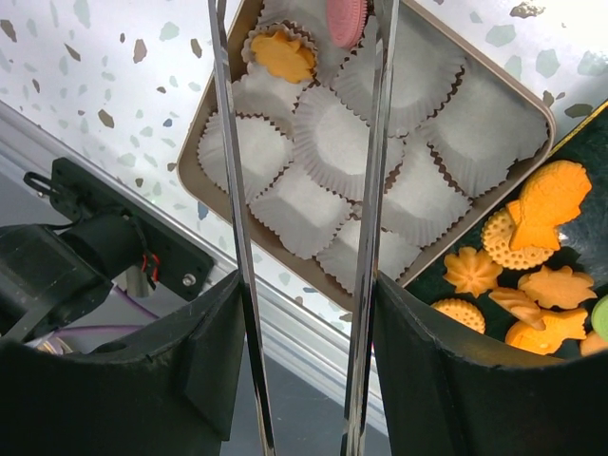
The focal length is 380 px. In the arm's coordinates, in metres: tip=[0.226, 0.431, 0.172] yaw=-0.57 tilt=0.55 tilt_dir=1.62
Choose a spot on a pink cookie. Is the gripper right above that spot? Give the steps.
Pink cookie: pixel (347, 14)
Spot straight below the gripper: (379, 174)
Error right in the image ≈ -0.020 m
Error up in the image ≈ 0.104 m
Image right, in the arm's axes = (cos(yaw), sin(yaw)) = (cos(-0.57), sin(-0.57)) = (0.842, -0.540)
Image up, in the arm's axes = (-sin(yaw), cos(yaw)) = (0.540, 0.842)
Move = error right × image right + error up × image up = -0.020 × (0.842, -0.540) + 0.104 × (0.540, 0.842) = (0.039, 0.098) m
New position = tip + move = (0.226, 0.431) + (0.039, 0.098) = (0.265, 0.529) m
Distance to move = √(0.039² + 0.098²) = 0.105 m
Lined up (within 0.02 m)? 0.105 ≥ 0.02, so no
